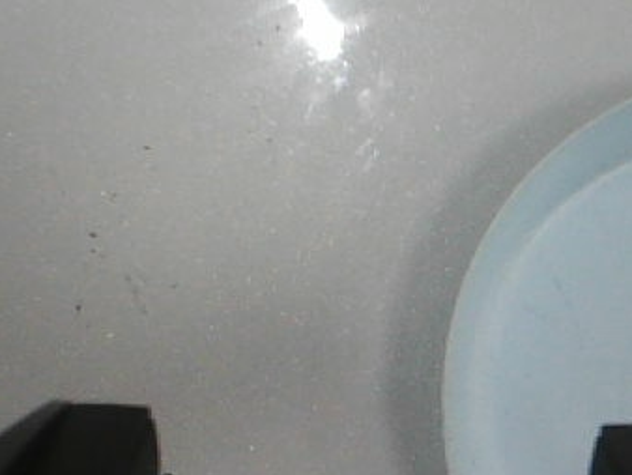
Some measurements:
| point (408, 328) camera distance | 10.1 inches |
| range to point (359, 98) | 10.9 inches |
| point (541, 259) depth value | 10.2 inches |
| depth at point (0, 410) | 10.2 inches |
